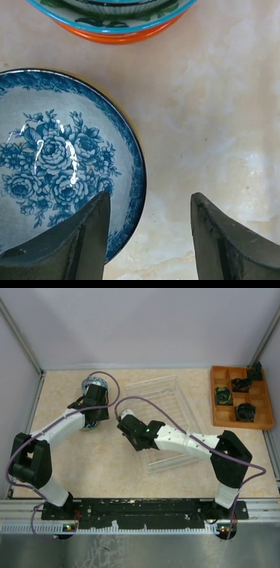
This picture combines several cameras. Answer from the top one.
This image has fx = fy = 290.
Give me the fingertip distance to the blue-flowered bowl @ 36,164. 9.2 centimetres
